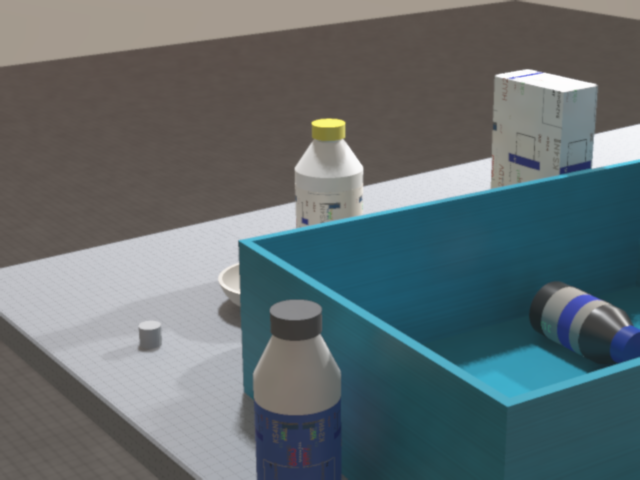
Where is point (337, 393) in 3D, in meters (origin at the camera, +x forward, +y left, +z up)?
(0.697, -0.010, -0.090)

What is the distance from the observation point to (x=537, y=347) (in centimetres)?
95.1

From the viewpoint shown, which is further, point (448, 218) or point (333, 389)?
point (448, 218)

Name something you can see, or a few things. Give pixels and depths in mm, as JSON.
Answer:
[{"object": "cap", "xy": [150, 334], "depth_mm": 959}]

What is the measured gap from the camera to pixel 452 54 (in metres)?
5.480

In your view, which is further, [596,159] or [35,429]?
[35,429]

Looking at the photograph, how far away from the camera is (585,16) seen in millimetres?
6464

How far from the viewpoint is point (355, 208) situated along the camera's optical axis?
109.3 centimetres

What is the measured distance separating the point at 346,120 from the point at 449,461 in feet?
12.119

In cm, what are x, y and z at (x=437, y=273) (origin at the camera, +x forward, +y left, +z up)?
(94.6, -9.3, -2.7)

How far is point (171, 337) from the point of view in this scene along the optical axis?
98.4 centimetres

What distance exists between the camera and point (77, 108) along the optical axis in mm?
4539

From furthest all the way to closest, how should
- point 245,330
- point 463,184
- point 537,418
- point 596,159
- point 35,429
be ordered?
1. point 35,429
2. point 596,159
3. point 463,184
4. point 245,330
5. point 537,418

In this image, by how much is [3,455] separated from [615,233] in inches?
53.57

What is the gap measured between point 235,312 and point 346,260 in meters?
0.172

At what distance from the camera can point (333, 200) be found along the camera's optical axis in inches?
42.48

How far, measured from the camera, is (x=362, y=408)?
73.7 centimetres

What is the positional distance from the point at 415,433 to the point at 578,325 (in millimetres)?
268
